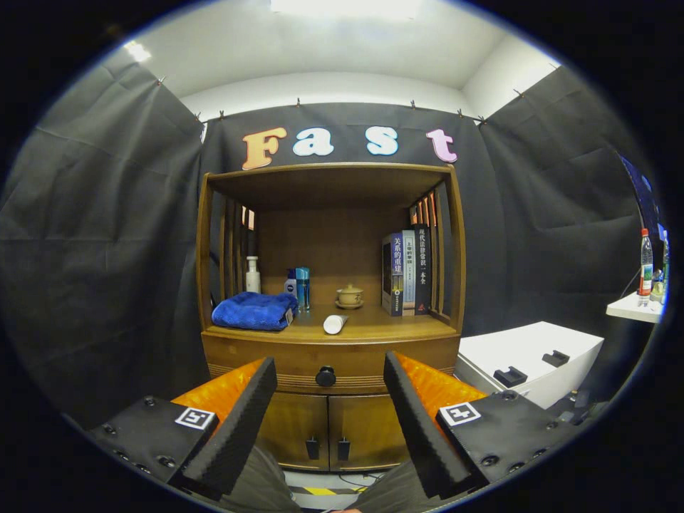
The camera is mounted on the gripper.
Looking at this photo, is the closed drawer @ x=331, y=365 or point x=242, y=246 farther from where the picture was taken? Point x=242, y=246
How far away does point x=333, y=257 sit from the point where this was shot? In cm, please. Around 81.8 centimetres
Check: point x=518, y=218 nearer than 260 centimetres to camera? Yes
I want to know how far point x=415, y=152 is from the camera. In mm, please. Around 1343 millimetres
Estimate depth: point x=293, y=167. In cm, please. Around 47.3 centimetres
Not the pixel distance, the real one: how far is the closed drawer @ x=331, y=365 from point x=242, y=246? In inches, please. Around 19.0 inches
